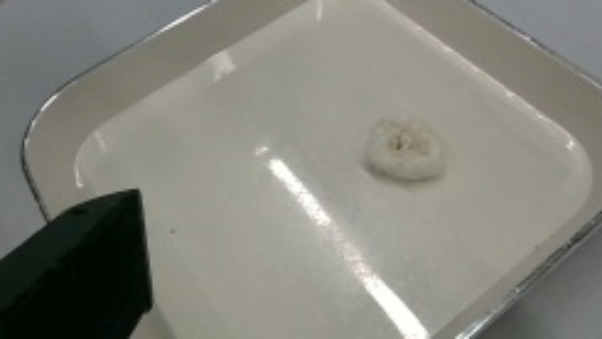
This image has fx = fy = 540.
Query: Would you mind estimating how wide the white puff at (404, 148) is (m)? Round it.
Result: 0.02 m
